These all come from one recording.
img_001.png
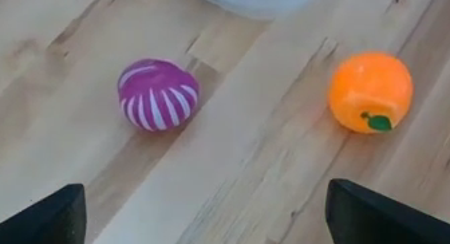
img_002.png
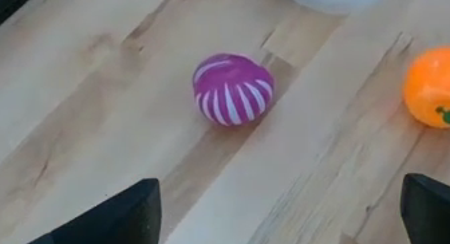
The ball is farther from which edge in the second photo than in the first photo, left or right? left
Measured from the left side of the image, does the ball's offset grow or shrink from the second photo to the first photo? shrink
